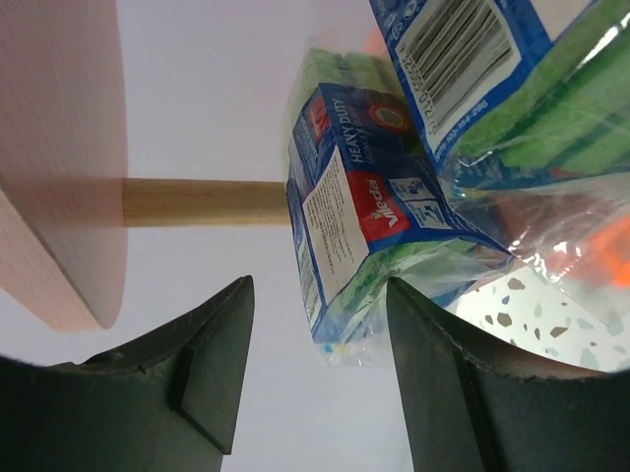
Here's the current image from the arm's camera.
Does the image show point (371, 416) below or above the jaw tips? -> below
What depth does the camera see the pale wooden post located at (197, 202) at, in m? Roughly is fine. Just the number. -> 0.23
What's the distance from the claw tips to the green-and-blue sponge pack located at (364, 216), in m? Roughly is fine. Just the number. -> 0.04
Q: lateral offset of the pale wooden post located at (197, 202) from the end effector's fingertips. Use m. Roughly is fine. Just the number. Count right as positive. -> -0.07
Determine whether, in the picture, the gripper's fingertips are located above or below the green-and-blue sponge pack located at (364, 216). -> below
